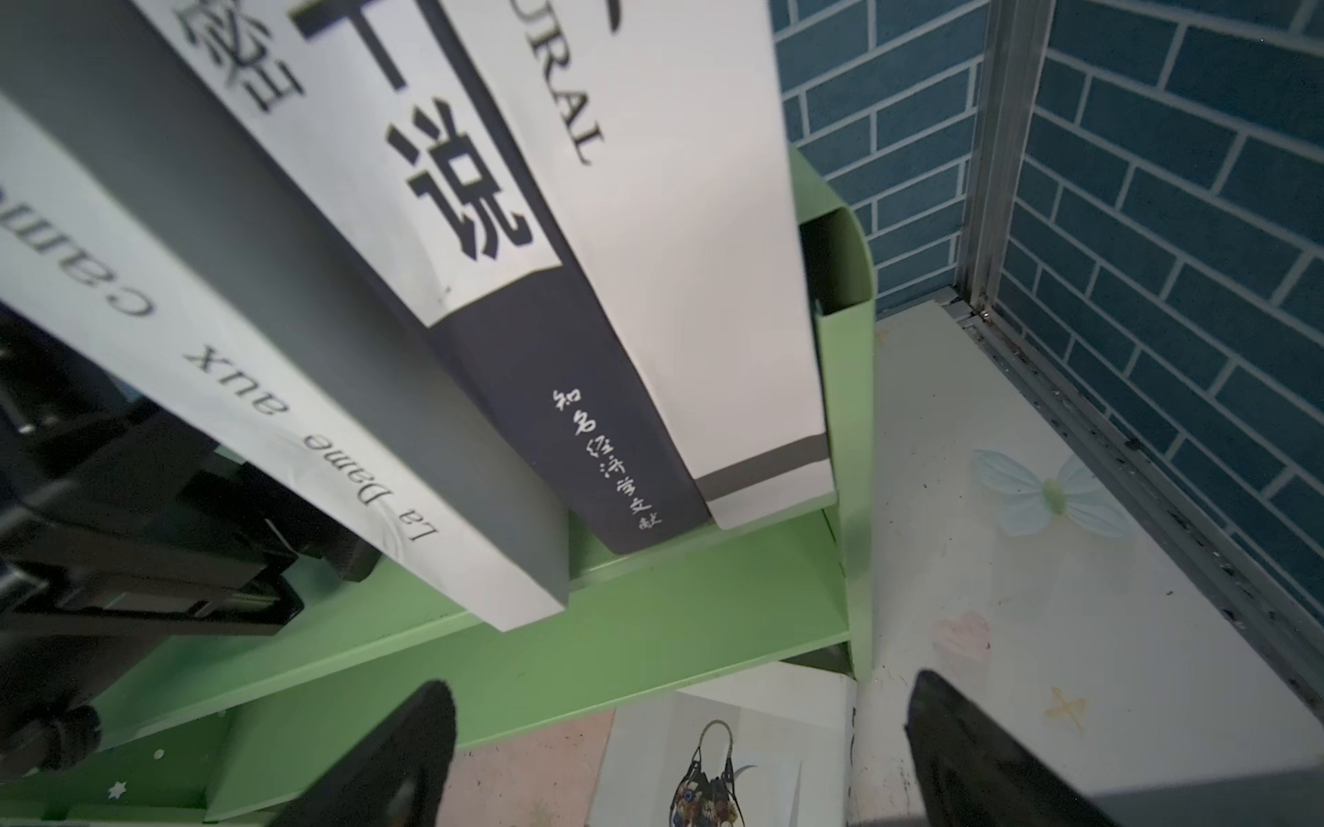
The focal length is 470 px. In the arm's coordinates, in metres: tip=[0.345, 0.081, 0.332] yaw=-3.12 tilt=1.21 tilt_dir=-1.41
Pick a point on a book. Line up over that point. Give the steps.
Book: at (172, 260)
Going straight down, the gripper lands at: (835, 819)
Error right in the picture ~ -0.044 m
Error up in the picture ~ 0.040 m
Picture right, in the arm's axes = (cos(yaw), sin(yaw)) = (cos(-3.12), sin(-3.12)) = (-1.000, -0.022)
Picture up, in the arm's axes = (-sin(yaw), cos(yaw)) = (0.022, -1.000)
Move = error right * picture right + error up * picture up = -0.044 * (-1.000, -0.022) + 0.040 * (0.022, -1.000) = (0.045, -0.039) m
New position = tip + move = (0.345, 0.081) + (0.045, -0.039) = (0.390, 0.042) m
Distance to move = sqrt(0.045**2 + (-0.039)**2) = 0.060 m
Lined up already (within 0.02 m)? 0.060 >= 0.02, so no
